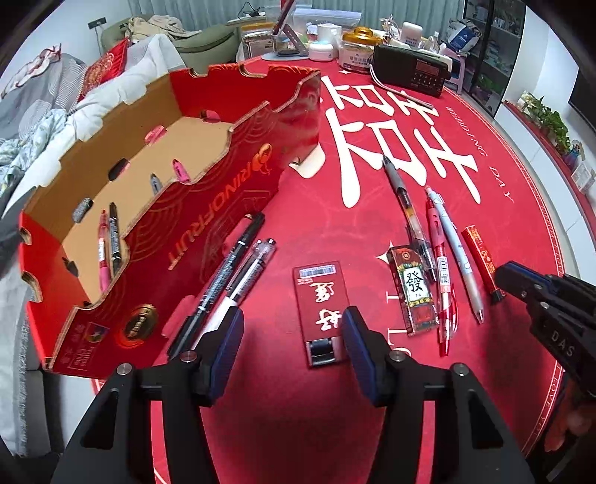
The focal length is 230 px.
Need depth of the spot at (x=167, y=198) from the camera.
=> roughly 96 mm
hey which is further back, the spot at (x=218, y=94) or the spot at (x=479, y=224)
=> the spot at (x=218, y=94)
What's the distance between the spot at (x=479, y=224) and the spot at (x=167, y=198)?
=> roughly 268 mm
